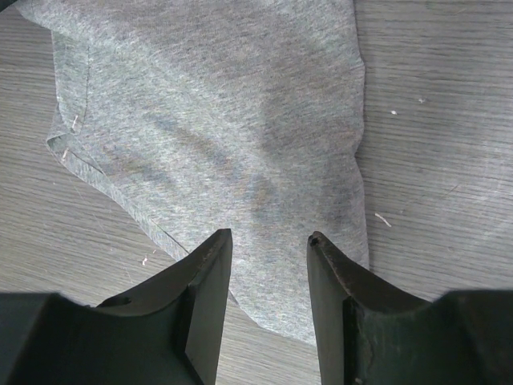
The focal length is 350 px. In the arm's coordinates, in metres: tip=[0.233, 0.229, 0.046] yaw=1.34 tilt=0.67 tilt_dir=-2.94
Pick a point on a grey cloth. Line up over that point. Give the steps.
Grey cloth: at (208, 123)
Spot straight below the gripper: (289, 214)
Error right in the image ≈ -0.044 m
Error up in the image ≈ 0.045 m
Image right, in the arm's axes = (cos(yaw), sin(yaw)) = (cos(1.34), sin(1.34)) = (0.229, 0.973)
Image up, in the arm's axes = (-sin(yaw), cos(yaw)) = (-0.973, 0.229)
Move = error right * image right + error up * image up = -0.044 * (0.229, 0.973) + 0.045 * (-0.973, 0.229) = (-0.054, -0.033) m
Goal = tip + move = (0.233, 0.229) + (-0.054, -0.033) = (0.179, 0.196) m
Length of the move = sqrt((-0.054)^2 + (-0.033)^2) = 0.063 m
Lined up already (within 0.02 m)? 0.063 >= 0.02, so no
